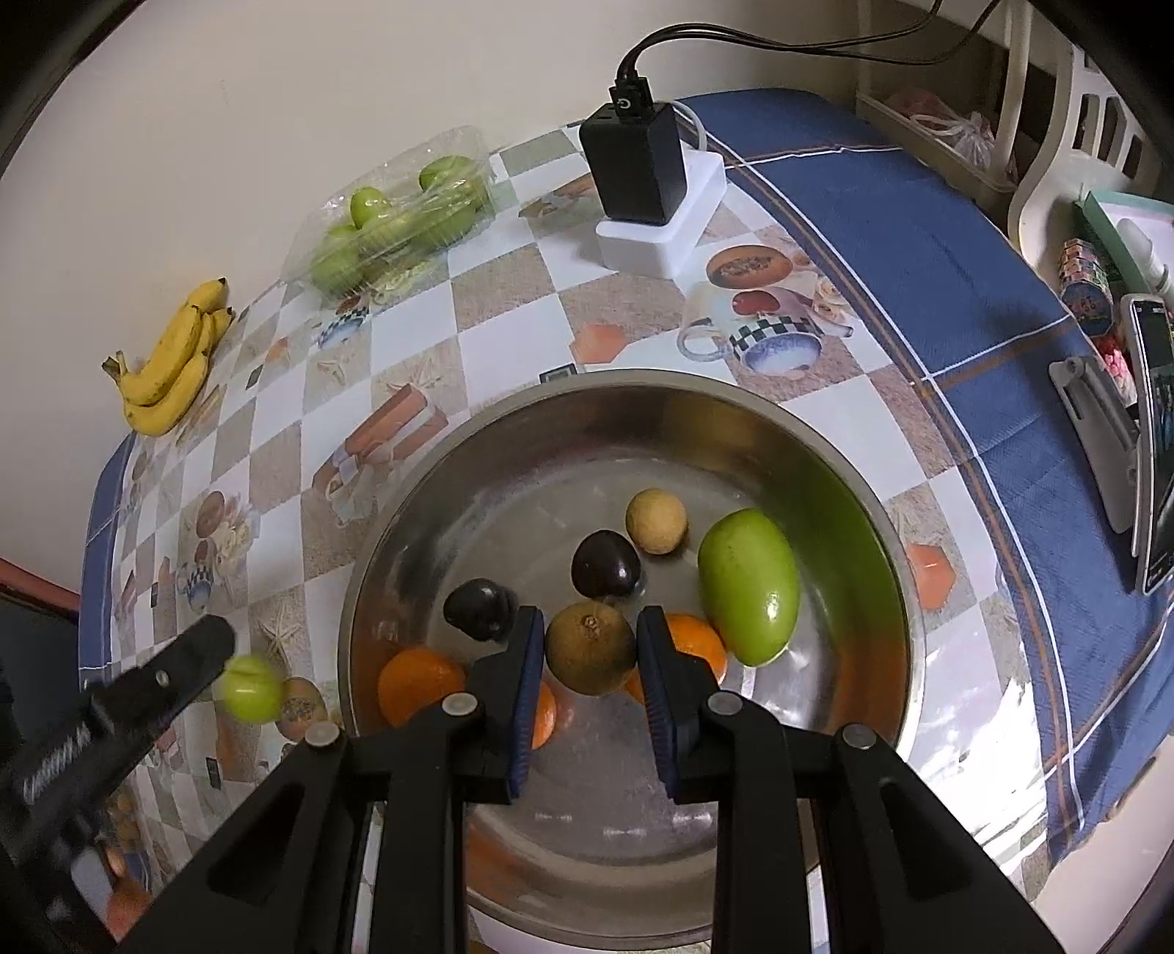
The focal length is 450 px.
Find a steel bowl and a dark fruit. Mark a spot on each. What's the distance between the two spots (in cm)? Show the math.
Steel bowl: at (593, 859), depth ≈ 14.5 cm
Dark fruit: at (605, 568), depth ≈ 16.7 cm
Gap in the image plane ≈ 12.4 cm
Depth gap = 16.7 − 14.5 = 2.2 cm
Distance = √(gap in the image plane² + depth gap²) = √(12.4² + 2.2²) = 12.6 cm
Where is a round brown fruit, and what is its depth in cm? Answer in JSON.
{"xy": [588, 637], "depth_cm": 11.2}
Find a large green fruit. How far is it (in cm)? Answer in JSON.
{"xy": [748, 568], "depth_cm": 14.1}
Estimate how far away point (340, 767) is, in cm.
5.7
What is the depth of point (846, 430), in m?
0.18
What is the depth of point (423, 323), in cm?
26.8
